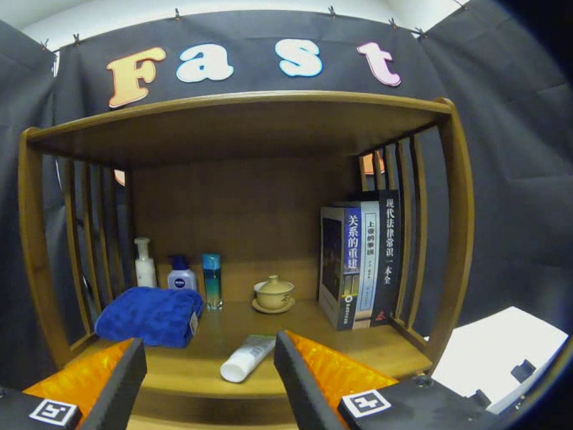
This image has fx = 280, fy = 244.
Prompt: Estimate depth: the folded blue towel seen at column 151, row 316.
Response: Roughly 39.2 centimeters.

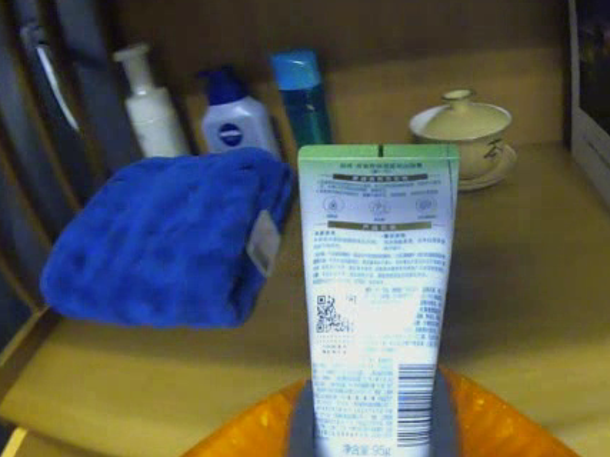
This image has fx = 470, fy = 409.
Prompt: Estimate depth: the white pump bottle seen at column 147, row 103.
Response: Roughly 41.8 centimeters.

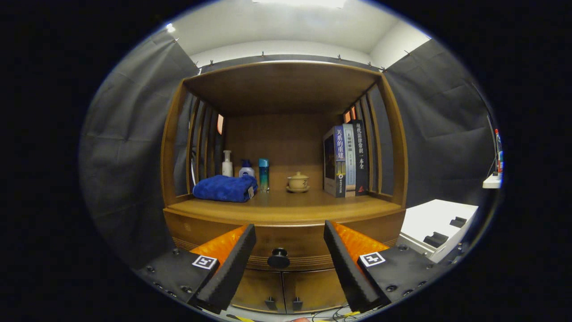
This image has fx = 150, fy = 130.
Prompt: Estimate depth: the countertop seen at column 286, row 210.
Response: Roughly 31.5 centimeters.

